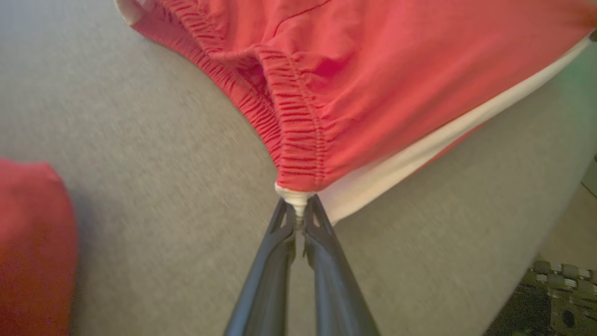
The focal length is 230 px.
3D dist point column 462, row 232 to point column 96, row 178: 22.2 centimeters.
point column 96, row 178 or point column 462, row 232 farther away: Point column 462, row 232.
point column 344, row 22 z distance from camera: 15.0 centimeters.
